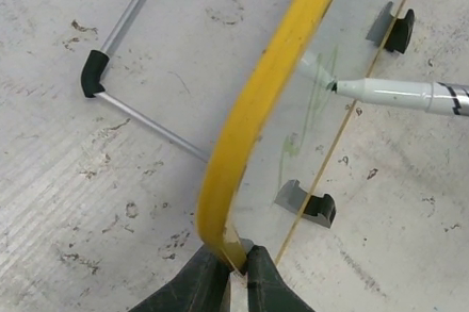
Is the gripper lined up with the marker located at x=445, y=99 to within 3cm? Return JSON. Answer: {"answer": false}
